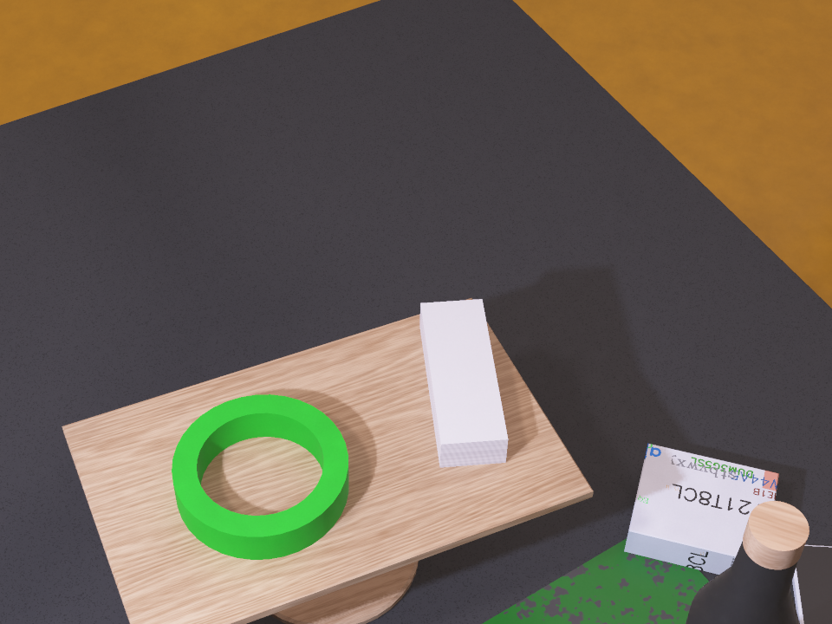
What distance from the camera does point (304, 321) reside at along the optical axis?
1129mm

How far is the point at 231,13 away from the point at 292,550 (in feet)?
7.363

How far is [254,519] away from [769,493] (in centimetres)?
36.4

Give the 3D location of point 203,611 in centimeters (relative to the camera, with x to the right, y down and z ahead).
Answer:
(-12.1, 17.1, 83.3)

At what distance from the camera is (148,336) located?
3.659 ft

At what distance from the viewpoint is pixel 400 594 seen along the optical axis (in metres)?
0.959

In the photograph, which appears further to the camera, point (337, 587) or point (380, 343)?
point (380, 343)

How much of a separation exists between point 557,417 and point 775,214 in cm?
162.4

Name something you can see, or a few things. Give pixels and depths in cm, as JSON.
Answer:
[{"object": "block", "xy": [463, 384], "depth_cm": 91.9}]

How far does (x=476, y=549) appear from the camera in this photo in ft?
3.252

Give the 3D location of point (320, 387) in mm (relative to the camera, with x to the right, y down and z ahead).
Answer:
(-62, 49, 946)

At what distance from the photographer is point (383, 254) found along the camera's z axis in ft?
3.868

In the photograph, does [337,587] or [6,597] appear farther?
[6,597]

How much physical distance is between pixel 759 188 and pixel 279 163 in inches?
61.60

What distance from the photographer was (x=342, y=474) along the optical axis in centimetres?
87.0

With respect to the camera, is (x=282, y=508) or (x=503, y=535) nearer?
(x=282, y=508)

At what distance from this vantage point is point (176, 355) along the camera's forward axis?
110.3 centimetres

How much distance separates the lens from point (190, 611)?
833 mm
